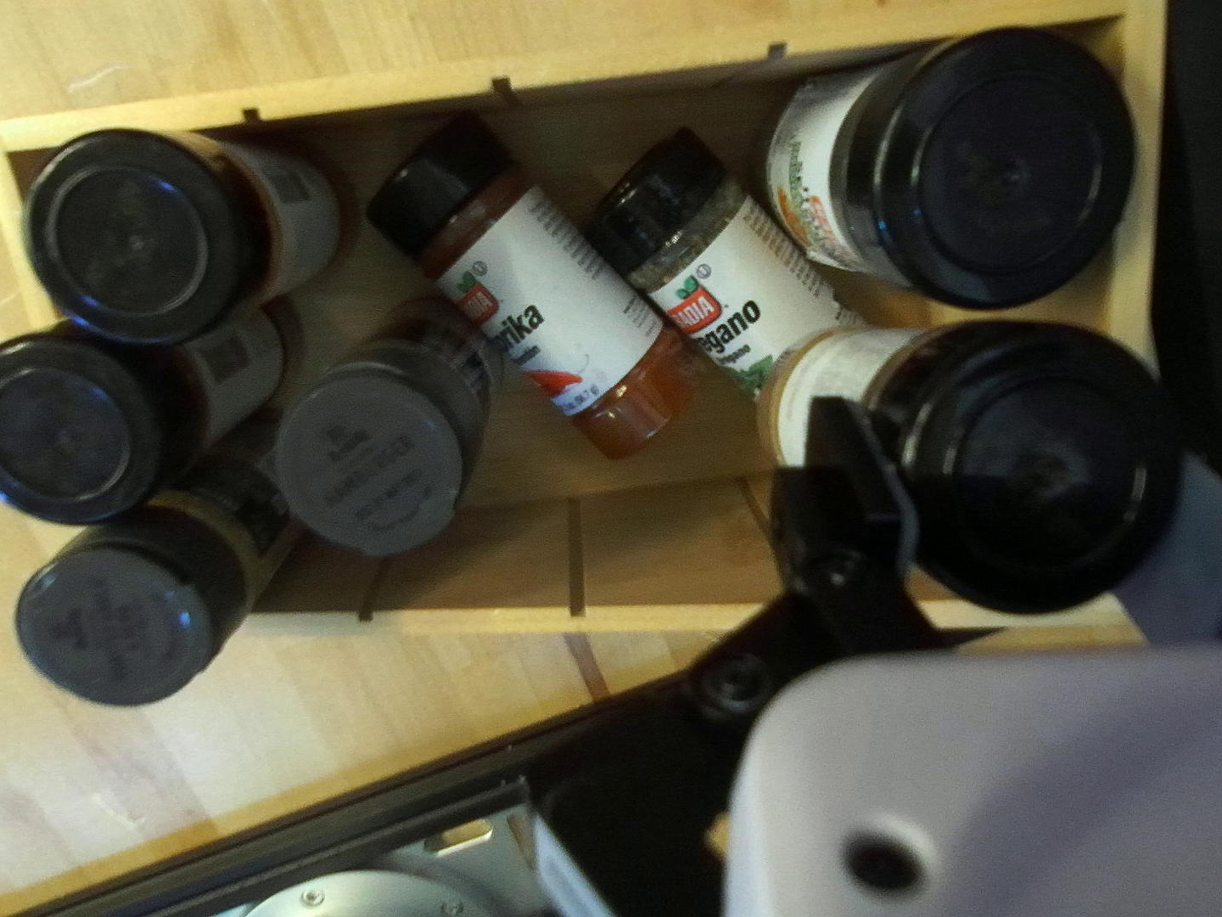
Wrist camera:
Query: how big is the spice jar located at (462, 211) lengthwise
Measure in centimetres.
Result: 10.8cm
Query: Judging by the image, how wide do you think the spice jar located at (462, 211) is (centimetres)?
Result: 4.0cm
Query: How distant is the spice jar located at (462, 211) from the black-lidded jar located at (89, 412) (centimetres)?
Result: 10.8cm
